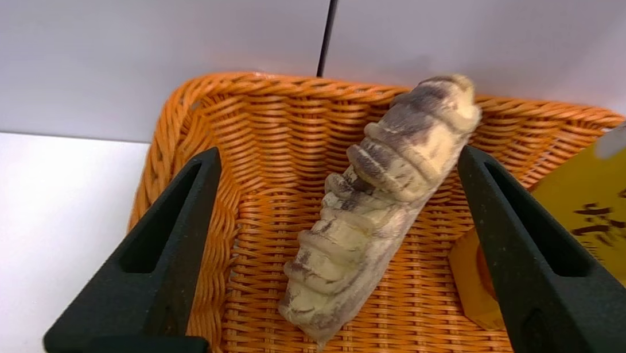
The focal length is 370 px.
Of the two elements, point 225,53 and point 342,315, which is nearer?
point 342,315

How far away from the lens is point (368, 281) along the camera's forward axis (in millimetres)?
205

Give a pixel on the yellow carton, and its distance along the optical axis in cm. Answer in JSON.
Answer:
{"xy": [607, 218], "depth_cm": 14.3}

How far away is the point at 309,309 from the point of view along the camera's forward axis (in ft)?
0.65

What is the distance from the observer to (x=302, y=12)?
19.7 centimetres

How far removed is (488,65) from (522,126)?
5.2 cm

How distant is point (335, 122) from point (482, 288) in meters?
0.14

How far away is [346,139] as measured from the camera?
0.26m

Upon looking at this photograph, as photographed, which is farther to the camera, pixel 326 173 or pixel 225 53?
pixel 326 173

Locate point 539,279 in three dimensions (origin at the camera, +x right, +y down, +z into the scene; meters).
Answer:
(0.049, 0.022, 0.081)

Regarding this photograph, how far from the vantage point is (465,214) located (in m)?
0.29

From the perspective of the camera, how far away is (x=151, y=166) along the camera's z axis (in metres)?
0.21

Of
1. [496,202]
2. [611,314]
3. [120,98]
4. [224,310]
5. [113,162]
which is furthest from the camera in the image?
[113,162]

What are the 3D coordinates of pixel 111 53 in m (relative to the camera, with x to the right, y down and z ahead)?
(-0.124, -0.076, 0.226)

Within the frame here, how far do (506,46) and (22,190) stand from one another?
34.8 cm

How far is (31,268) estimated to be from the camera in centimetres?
24.9

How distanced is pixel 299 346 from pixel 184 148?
14.0 centimetres

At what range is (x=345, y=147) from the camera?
0.864ft
